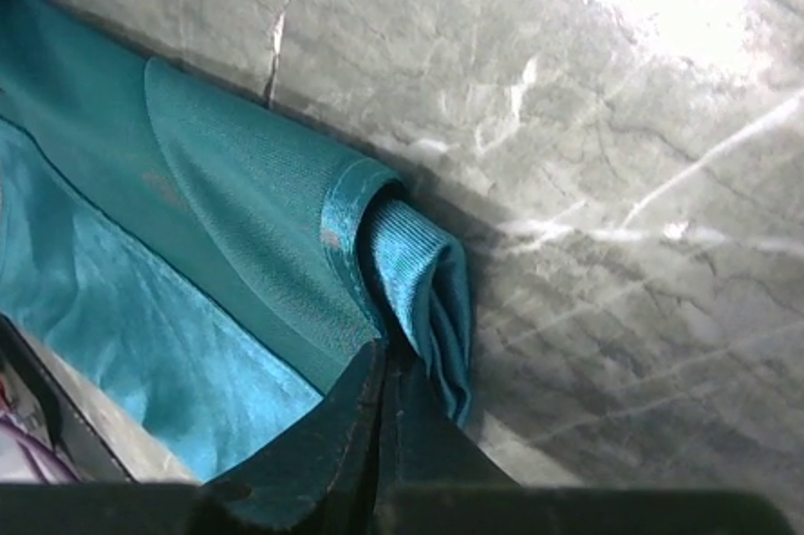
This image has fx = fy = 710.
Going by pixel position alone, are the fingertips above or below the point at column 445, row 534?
The fingertips appear above the point at column 445, row 534 in the picture.
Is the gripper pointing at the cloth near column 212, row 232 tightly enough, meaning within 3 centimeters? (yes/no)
No.
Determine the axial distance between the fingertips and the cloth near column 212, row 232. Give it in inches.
I'd say 1.4 inches.
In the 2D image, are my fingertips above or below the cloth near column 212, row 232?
The fingertips appear below the cloth near column 212, row 232 in the 2D image.
